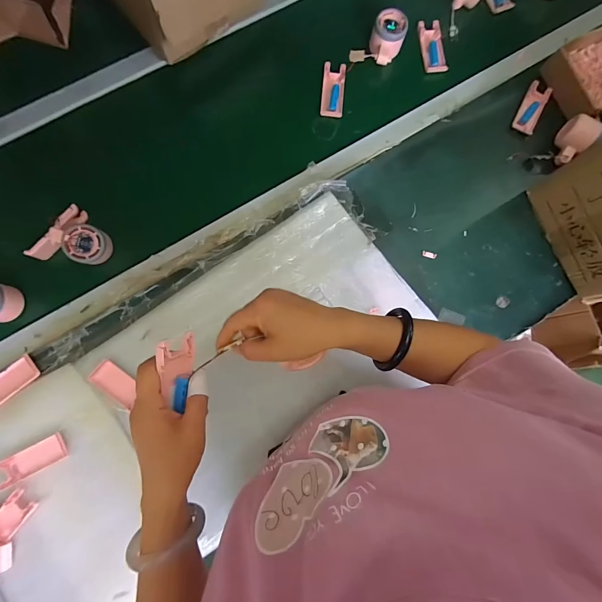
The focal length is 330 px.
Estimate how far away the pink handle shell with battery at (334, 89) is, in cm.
60.6
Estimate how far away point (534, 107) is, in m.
0.612
